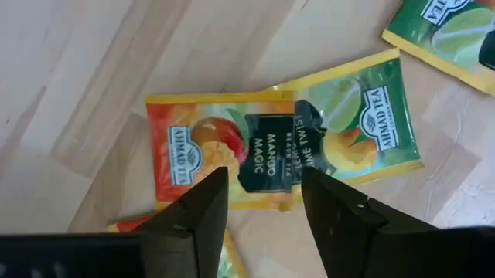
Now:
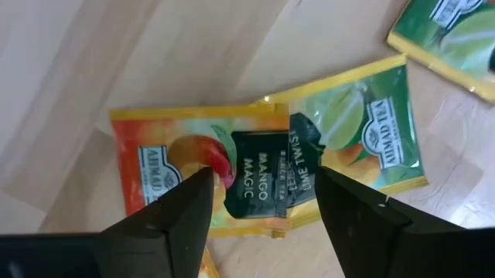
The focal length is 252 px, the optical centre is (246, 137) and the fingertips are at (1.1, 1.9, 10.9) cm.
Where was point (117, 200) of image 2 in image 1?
[148, 171]
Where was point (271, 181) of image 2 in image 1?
[279, 159]
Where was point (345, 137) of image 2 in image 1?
[344, 121]
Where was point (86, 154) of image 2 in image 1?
[125, 132]
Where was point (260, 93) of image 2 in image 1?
[271, 81]
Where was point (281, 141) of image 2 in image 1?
[287, 124]
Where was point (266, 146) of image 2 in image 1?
[274, 127]
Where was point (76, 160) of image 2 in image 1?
[117, 137]
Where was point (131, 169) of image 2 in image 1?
[161, 146]
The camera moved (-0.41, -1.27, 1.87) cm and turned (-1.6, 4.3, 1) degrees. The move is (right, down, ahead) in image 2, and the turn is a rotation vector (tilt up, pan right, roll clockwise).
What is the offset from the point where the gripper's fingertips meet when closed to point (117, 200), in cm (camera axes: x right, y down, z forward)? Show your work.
Same point in image 1: (148, 171)
Lens distortion: small
Without the rotation = (148, 171) rotated by (1.6, -4.3, -1) degrees = (127, 167)
Disparity in y = 167 − 200 = -33 px
Pixels from centre = 167 − 137 = 30 px
Depth = (focal length × move down − pixels from centre × move ahead) ÷ disparity = (252 × (-1.27) − 30 × 1.87) ÷ (-33) = (-320.04 − 56.1) ÷ (-33) = -376.14 ÷ (-33) = 11.4 cm
Right of the camera = (x − centre x) × depth ÷ focal length = (117 − 246) × 11.4 ÷ 252 = -5.8 cm
Down from the camera = (y − centre y) × depth ÷ focal length = (200 − 137) × 11.4 ÷ 252 = 2.9 cm
Offset = (right, down, depth) − fingertips = (-5.8, 2.9, 11.4) − (1.1, 1.9, 10.9) = (-6.9, 1.0, 0.5) cm
Is that point where the fingertips would close? no
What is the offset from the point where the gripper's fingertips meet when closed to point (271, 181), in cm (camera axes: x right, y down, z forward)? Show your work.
Same point in image 1: (279, 159)
Lens distortion: small
Without the rotation = (279, 159) rotated by (1.6, -4.3, -1) degrees = (260, 151)
Disparity in y = 151 − 181 = -30 px
Pixels from centre = 151 − 137 = 14 px
Depth = (focal length × move down − pixels from centre × move ahead) ÷ disparity = (252 × (-1.27) − 14 × 1.87) ÷ (-30) = (-320.04 − 26.18) ÷ (-30) = -346.22 ÷ (-30) = 11.5 cm
Right of the camera = (x − centre x) × depth ÷ focal length = (271 − 246) × 11.5 ÷ 252 = 1.1 cm
Down from the camera = (y − centre y) × depth ÷ focal length = (181 − 137) × 11.5 ÷ 252 = 2.0 cm
Offset = (right, down, depth) − fingertips = (1.1, 2.0, 11.5) − (1.1, 1.9, 10.9) = (0.0, 0.1, 0.6) cm
Is that point where the fingertips would close? yes
